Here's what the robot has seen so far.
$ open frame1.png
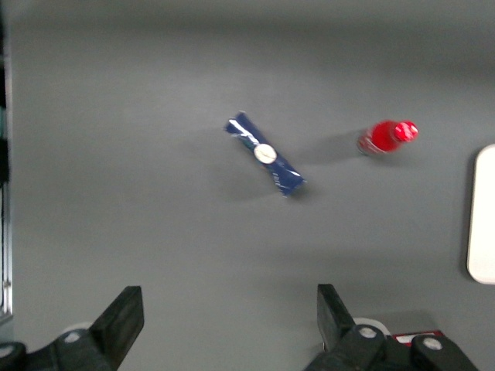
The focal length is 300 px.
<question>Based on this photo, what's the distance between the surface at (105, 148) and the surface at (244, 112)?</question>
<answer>25.4cm</answer>
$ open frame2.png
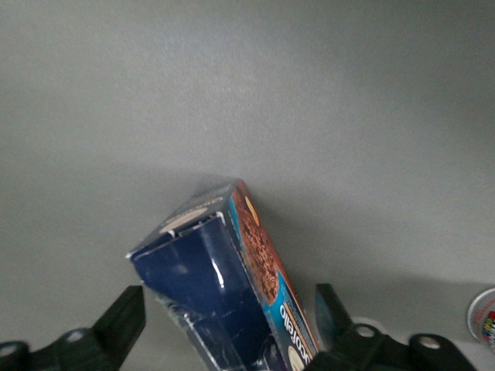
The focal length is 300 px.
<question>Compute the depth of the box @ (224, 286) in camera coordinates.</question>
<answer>11.8cm</answer>
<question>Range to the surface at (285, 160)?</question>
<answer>23.7cm</answer>
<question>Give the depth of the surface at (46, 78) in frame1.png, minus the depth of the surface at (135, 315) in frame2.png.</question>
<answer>38.5cm</answer>
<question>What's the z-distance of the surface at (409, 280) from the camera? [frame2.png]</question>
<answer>25.2cm</answer>
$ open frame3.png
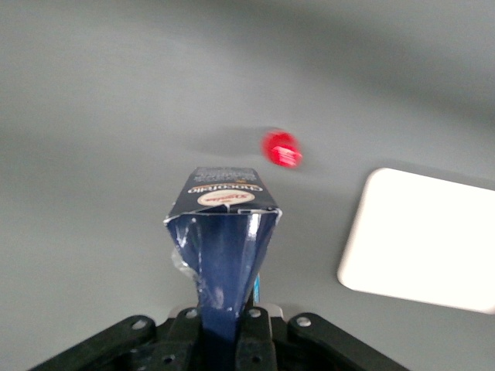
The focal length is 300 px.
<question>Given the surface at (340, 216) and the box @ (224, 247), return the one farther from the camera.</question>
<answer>The surface at (340, 216)</answer>
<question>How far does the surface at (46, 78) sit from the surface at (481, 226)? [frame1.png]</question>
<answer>79.8cm</answer>
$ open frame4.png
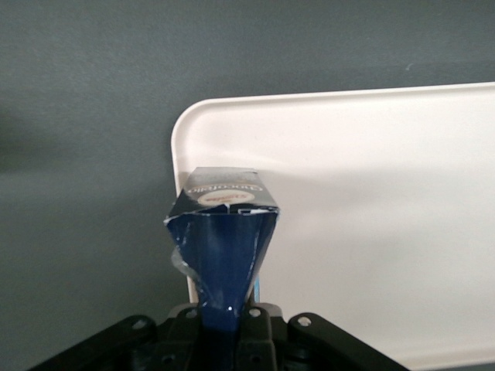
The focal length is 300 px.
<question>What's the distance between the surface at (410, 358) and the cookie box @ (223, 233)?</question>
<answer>28.5cm</answer>
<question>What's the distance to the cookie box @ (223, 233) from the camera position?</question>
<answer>10.9cm</answer>
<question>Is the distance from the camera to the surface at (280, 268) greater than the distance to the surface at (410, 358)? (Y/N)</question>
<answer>N</answer>
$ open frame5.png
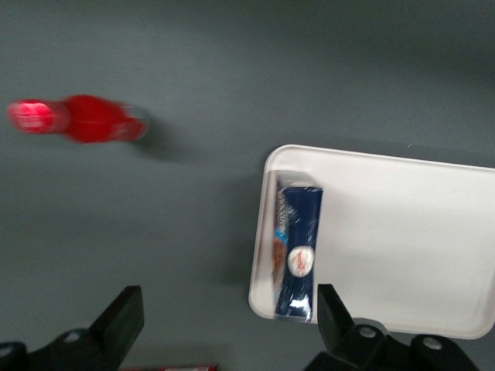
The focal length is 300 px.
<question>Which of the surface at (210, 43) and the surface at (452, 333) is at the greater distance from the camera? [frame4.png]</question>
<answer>The surface at (452, 333)</answer>
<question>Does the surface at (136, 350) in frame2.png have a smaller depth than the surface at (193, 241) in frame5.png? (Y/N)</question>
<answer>Y</answer>
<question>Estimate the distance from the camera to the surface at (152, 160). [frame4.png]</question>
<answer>22.5cm</answer>
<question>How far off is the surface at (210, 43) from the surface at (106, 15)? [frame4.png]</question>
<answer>7.4cm</answer>
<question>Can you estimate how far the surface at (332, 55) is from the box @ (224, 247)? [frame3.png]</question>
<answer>43.7cm</answer>
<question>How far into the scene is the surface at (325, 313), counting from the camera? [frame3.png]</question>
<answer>58.1cm</answer>
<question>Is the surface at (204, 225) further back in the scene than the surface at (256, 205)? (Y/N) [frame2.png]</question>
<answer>N</answer>
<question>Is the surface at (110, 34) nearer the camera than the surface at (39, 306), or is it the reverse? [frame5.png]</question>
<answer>The surface at (110, 34)</answer>
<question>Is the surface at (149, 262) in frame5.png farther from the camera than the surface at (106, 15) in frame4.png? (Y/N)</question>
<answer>Y</answer>
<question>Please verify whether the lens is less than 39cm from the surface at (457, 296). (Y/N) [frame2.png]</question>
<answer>Y</answer>
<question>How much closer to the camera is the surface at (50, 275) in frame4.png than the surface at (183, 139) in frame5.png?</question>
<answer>17.1cm</answer>
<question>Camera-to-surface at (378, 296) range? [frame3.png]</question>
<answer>58.5cm</answer>
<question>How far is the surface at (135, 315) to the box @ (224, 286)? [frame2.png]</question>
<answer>5.1cm</answer>
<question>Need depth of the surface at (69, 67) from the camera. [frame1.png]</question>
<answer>52.0cm</answer>
